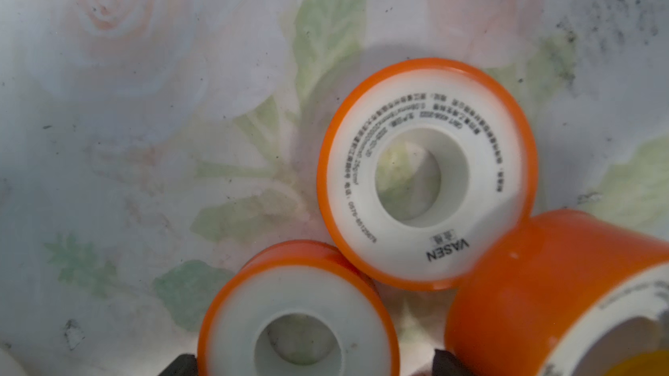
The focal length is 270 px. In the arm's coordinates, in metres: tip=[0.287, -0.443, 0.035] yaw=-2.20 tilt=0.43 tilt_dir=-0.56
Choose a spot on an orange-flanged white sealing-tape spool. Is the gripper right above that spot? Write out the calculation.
Orange-flanged white sealing-tape spool: at (299, 287)
Going straight down, the gripper lands at: (314, 329)
Gap right in the picture ≈ -0.005 m
Gap up in the picture ≈ 0.025 m
Picture right, in the arm's axes = (cos(yaw), sin(yaw)) = (cos(-2.20), sin(-2.20)) = (-0.589, -0.808)
Picture up, in the arm's axes = (-sin(yaw), cos(yaw)) = (0.808, -0.589)
Move = gap right × picture right + gap up × picture up = -0.005 × (-0.589, -0.808) + 0.025 × (0.808, -0.589) = (0.023, -0.011) m
Target = tip + move = (0.287, -0.443) + (0.023, -0.011) = (0.310, -0.454) m
Distance to move = √(0.023² + (-0.011)²) = 0.025 m
Lined up (within 0.02 m)? 0.025 ≥ 0.02, so no
